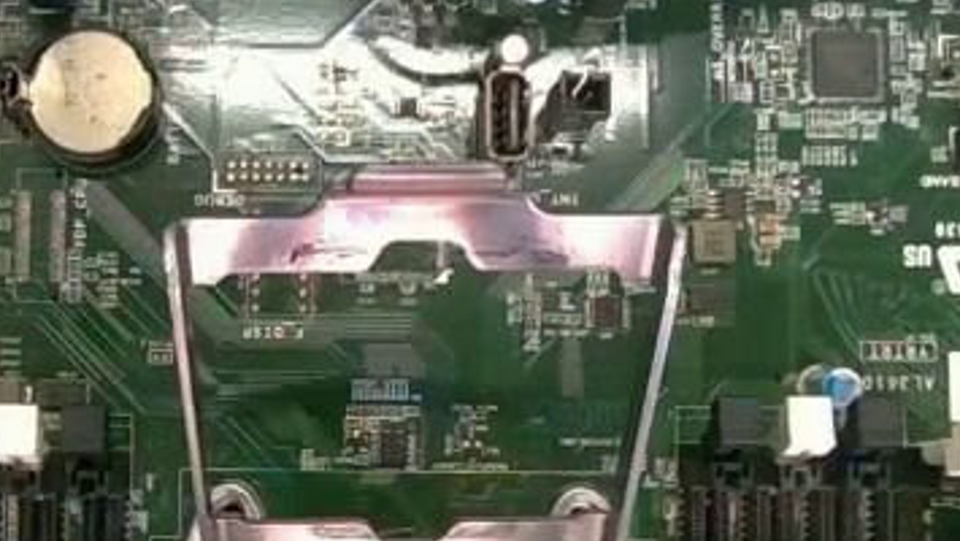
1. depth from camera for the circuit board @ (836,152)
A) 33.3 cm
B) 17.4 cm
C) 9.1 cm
B
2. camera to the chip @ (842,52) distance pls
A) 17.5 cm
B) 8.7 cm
A
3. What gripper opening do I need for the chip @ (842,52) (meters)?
0.012 m
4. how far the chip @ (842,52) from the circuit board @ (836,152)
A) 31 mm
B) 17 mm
B
